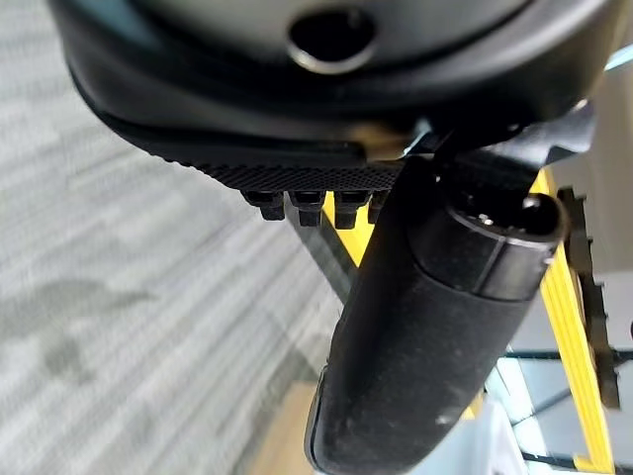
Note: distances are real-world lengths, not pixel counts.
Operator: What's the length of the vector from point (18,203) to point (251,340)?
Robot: 51.0 cm
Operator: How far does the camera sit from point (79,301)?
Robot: 52.8 cm
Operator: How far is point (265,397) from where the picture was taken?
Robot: 75.4 cm
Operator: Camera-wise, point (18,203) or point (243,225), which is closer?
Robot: Point (18,203)
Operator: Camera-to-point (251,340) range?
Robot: 74.9 cm
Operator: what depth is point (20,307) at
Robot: 47.3 cm
